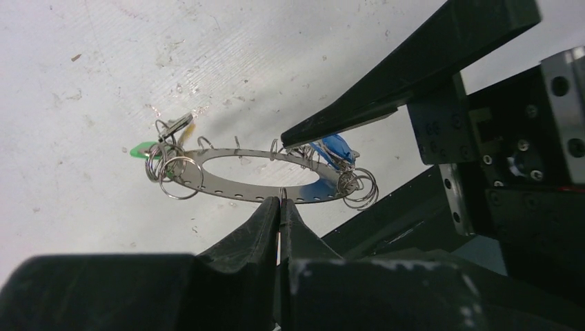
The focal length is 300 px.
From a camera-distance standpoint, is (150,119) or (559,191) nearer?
(559,191)

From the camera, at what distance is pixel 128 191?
1.205ft

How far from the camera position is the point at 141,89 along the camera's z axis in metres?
0.337

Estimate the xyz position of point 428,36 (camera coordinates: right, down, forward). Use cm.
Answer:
(5.0, -4.8, 10.8)

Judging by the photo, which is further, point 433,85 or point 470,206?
point 470,206

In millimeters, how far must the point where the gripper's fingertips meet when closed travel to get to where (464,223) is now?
104

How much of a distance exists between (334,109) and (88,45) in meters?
0.316

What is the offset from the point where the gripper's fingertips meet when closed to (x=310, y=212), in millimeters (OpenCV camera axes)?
(30, 41, 246)

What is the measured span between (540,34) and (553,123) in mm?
356

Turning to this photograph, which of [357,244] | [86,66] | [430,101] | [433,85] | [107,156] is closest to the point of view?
[433,85]

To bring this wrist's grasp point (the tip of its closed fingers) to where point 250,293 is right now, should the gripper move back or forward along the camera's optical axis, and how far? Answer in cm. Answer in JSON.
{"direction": "back", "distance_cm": 8.8}

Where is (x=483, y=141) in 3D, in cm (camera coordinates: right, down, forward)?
(8.6, -1.3, 13.3)

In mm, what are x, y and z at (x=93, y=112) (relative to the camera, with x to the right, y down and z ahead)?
(-226, -66, 339)

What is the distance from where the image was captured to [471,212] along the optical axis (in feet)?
0.535

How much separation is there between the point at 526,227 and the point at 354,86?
0.089m

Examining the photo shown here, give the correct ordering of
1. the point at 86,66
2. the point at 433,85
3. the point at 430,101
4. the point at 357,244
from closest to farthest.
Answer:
the point at 433,85
the point at 430,101
the point at 86,66
the point at 357,244

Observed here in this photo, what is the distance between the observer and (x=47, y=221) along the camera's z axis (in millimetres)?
369

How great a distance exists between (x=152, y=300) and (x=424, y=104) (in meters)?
0.161

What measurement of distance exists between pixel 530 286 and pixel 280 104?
0.951 feet

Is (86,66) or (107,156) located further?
(107,156)

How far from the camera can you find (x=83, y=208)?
0.368 meters

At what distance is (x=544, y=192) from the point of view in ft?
0.336

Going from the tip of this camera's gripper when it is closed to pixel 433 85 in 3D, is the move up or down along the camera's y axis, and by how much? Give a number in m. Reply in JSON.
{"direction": "up", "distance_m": 0.052}

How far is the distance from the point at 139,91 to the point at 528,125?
1.158ft

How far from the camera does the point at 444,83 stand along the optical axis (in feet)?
0.448

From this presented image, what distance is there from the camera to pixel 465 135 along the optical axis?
0.134m

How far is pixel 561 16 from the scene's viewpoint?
354 mm
